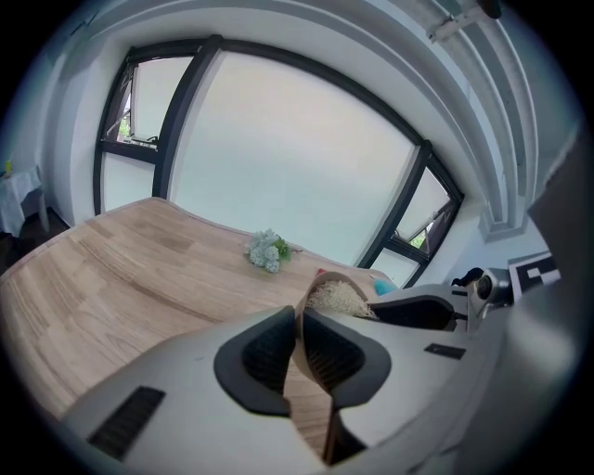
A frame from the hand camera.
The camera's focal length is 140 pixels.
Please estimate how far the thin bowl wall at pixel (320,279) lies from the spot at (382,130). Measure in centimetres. It's about 114.9 cm.
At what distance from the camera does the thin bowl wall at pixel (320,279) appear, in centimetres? The camera is 12.7 cm from the thin bowl wall at pixel (320,279).
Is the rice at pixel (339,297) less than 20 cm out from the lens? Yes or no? Yes
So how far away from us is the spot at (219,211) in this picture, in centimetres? Its depth is about 85.5 cm.
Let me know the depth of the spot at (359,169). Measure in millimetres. 852 mm or so.
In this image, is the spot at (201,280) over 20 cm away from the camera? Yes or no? Yes
